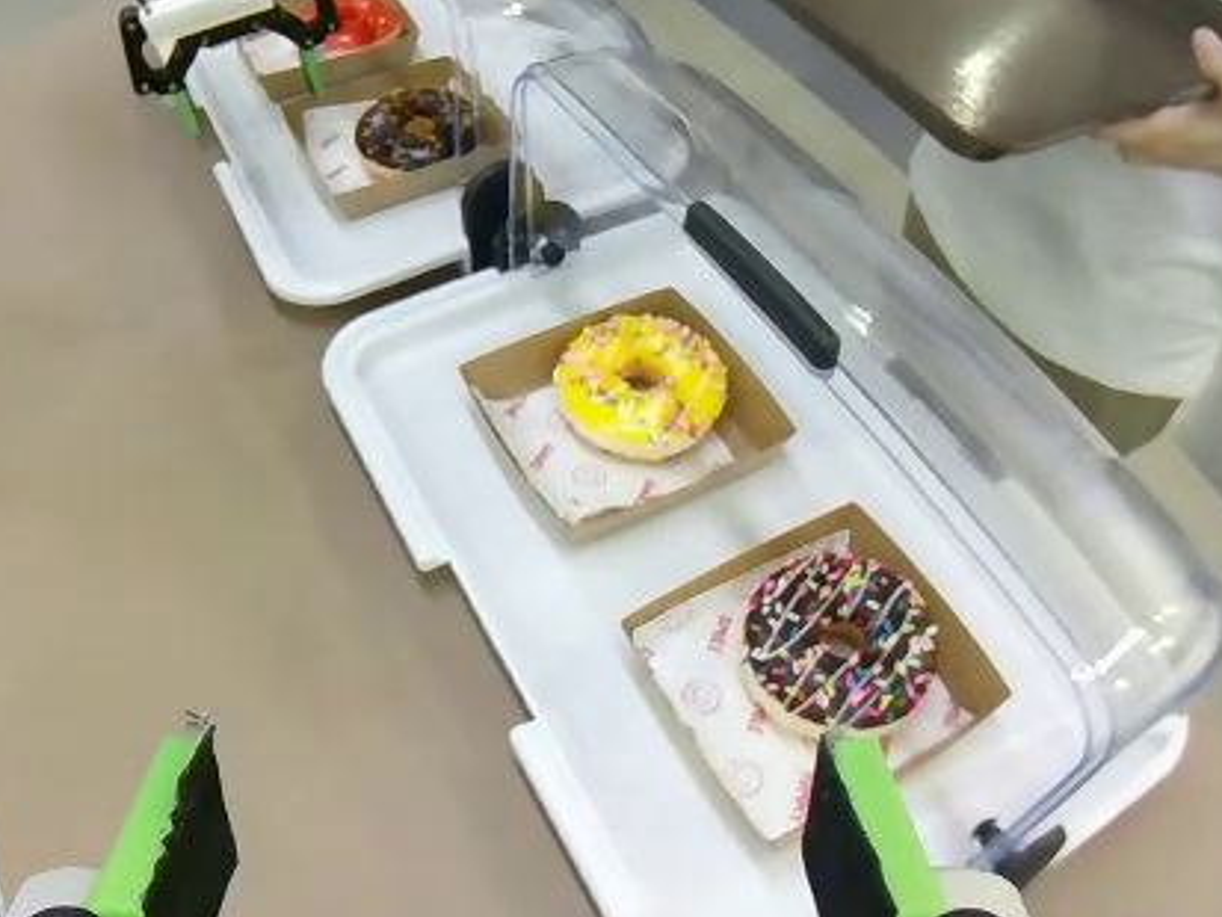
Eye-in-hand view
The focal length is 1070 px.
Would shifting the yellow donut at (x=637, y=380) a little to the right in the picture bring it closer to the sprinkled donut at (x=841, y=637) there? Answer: Yes
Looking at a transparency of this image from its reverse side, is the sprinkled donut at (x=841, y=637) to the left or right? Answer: Left
